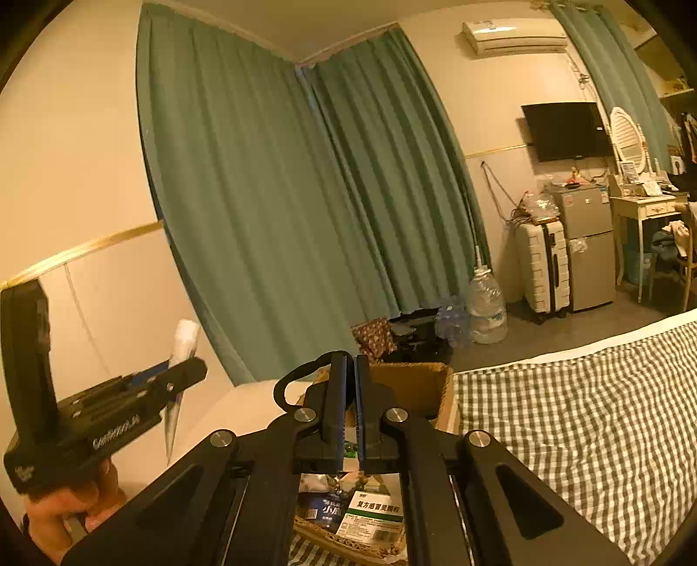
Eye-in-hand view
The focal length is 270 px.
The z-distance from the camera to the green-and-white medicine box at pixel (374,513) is 22.8 centimeters.
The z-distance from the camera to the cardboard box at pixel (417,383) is 39.0 centimeters.
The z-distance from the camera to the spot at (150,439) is 43.4 centimeters.
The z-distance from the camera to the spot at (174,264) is 63.5 centimeters.
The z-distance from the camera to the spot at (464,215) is 175.5 centimeters.
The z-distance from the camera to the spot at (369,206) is 198.4 centimeters.
